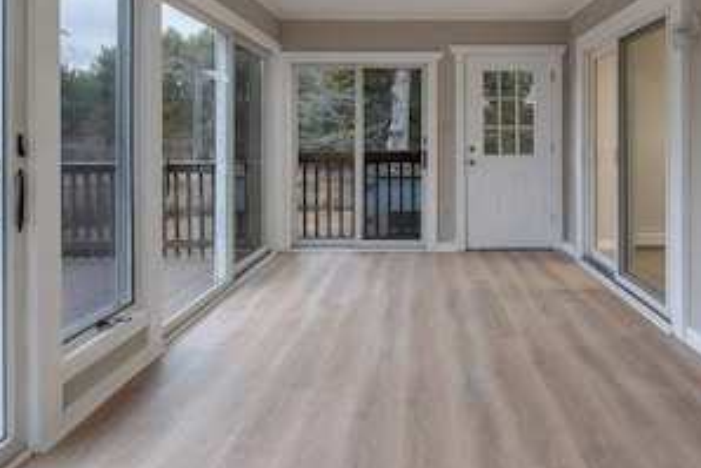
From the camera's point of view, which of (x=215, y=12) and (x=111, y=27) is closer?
(x=111, y=27)

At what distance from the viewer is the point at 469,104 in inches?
216

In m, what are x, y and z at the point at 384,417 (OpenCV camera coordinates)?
(0.16, 0.70, 2.42)

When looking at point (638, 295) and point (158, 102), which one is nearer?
point (158, 102)

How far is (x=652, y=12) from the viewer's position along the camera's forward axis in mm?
3191

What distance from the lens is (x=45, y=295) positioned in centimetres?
229

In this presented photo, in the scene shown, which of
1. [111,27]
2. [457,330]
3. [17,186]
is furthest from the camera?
[457,330]

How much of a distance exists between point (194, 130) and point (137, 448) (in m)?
2.05

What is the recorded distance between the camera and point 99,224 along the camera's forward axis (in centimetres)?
281

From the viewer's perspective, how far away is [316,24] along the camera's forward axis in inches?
217

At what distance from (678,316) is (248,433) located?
232 centimetres

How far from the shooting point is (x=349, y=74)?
18.6ft

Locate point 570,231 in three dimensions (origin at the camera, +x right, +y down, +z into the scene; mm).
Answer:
(2132, -41, 5341)

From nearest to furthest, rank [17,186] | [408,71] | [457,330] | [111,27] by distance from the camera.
1. [17,186]
2. [111,27]
3. [457,330]
4. [408,71]

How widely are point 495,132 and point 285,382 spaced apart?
359 cm

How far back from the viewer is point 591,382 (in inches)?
103

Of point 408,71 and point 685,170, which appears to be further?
point 408,71

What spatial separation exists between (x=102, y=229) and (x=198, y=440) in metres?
1.07

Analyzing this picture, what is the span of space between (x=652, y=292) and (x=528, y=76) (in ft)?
8.44

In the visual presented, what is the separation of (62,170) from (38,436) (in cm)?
95

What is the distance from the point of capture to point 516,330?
11.0 ft

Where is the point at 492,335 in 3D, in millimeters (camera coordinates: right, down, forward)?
(830, 545, 3290)

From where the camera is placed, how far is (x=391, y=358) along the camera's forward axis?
302 centimetres
